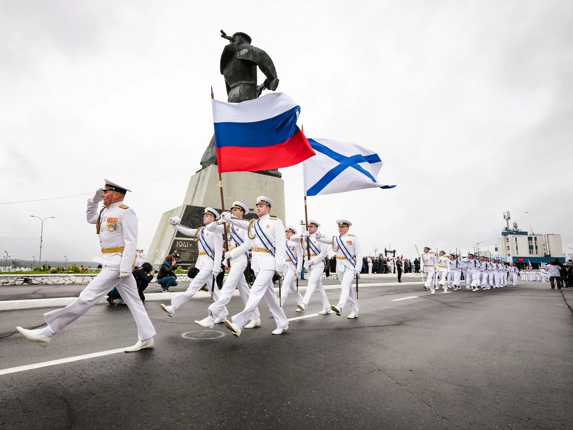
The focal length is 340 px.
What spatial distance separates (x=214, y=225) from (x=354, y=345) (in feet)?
9.28

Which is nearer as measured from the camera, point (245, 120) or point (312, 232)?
point (245, 120)

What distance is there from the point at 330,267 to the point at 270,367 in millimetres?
24855

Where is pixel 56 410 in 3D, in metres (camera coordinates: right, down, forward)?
(-1.57, 1.34, 2.28)

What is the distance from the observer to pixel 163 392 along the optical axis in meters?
2.65

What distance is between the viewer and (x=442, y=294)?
13.7 meters

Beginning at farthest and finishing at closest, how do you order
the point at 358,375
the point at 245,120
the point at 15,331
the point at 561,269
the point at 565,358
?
the point at 561,269, the point at 245,120, the point at 15,331, the point at 565,358, the point at 358,375

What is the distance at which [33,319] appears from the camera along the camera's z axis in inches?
223

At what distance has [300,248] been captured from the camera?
27.8 ft

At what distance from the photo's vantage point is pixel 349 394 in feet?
8.94

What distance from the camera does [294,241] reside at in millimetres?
7900

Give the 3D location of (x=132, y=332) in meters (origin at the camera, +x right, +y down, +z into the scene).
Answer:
(-2.20, 1.69, 4.79)

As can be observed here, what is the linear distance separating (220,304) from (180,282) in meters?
9.87

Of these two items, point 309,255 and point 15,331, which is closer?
point 15,331

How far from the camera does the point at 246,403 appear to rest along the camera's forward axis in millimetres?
2481

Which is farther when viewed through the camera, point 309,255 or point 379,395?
point 309,255

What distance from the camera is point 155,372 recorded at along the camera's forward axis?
3114mm

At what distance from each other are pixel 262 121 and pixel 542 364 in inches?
216

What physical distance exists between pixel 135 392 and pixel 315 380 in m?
1.49

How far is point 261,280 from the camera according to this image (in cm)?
484

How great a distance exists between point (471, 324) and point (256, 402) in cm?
522

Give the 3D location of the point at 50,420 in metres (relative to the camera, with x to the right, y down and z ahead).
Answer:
(-1.51, 1.31, 2.13)

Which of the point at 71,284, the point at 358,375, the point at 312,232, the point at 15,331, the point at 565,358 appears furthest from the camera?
the point at 71,284
